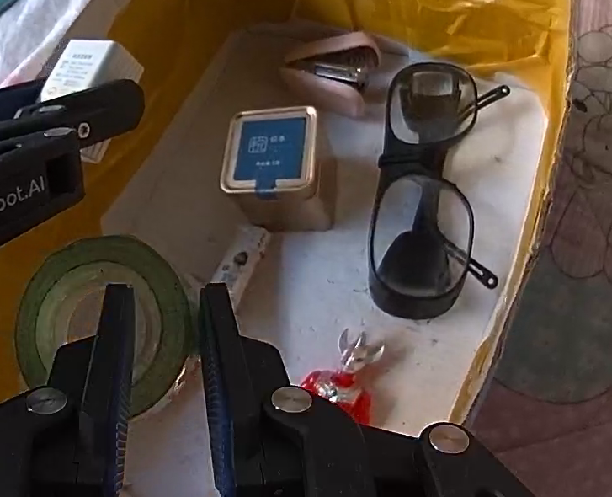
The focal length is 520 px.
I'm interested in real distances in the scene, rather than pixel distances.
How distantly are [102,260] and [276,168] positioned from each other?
13.3 cm

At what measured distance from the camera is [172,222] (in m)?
0.306

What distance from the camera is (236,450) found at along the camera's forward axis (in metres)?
0.073

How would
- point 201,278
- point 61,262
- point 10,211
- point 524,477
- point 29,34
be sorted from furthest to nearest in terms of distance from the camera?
point 29,34 → point 201,278 → point 524,477 → point 61,262 → point 10,211

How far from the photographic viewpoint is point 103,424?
7.2 centimetres

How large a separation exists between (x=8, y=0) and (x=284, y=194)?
0.354 m

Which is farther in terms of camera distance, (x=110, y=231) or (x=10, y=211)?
(x=110, y=231)

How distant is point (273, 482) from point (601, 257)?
9.24 inches

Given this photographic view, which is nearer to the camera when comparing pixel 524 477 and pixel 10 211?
pixel 10 211

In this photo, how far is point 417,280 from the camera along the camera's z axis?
9.83 inches

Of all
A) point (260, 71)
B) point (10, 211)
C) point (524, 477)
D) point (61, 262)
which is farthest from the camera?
point (260, 71)

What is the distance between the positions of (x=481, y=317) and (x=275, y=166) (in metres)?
0.127

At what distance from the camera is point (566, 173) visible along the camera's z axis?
0.261 meters

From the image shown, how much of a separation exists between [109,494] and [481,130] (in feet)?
0.867

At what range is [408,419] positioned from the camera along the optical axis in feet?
0.790

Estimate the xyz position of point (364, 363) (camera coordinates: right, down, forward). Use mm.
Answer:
(30, 55, 247)

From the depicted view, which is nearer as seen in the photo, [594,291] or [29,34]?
[594,291]

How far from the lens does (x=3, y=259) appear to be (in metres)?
0.236

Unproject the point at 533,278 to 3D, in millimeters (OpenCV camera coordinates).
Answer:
(118, 19, 249)

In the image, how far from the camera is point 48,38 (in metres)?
0.371

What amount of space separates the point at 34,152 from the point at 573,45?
0.166m

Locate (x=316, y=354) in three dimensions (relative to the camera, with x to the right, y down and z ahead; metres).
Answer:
(0.007, 0.054, 0.262)

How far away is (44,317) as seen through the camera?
126mm
